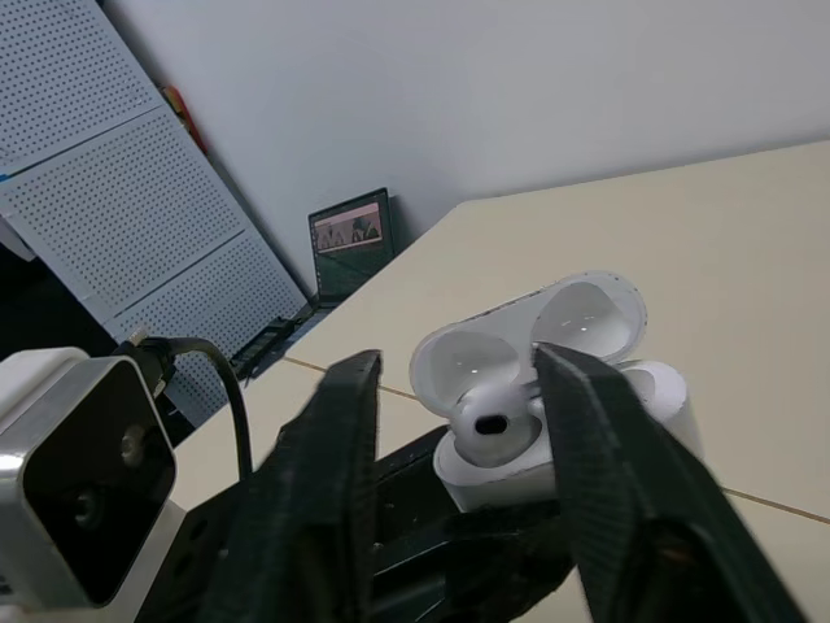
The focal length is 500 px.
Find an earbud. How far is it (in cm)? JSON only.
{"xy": [494, 427], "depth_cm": 9.8}
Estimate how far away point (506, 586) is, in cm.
8.8
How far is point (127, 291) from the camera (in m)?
1.075
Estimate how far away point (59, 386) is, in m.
0.111
